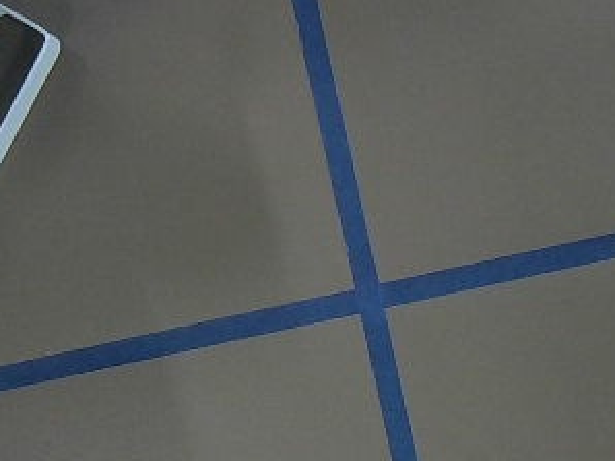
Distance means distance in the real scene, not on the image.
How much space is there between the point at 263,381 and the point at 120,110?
0.402 ft

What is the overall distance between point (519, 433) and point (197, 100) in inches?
7.28

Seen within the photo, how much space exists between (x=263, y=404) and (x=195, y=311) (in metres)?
0.046

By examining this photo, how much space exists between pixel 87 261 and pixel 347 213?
0.106 metres

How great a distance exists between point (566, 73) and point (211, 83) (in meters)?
0.141

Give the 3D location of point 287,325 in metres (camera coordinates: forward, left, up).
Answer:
(0.384, 0.008, -0.038)

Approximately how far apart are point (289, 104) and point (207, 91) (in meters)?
0.033

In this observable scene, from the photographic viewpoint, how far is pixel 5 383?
39.1cm

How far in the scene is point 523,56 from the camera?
38.1 centimetres

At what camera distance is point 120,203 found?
0.391 m

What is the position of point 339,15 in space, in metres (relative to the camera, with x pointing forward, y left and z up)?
(0.387, -0.013, 0.085)

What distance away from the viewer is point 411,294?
0.381m

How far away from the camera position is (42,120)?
39.4cm

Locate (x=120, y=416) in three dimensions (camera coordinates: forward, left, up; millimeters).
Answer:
(388, 75, -75)

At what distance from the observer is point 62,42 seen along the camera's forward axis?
395 mm

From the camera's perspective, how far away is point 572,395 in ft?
1.230

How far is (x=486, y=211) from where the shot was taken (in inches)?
14.97

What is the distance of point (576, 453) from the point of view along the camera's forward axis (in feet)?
1.227
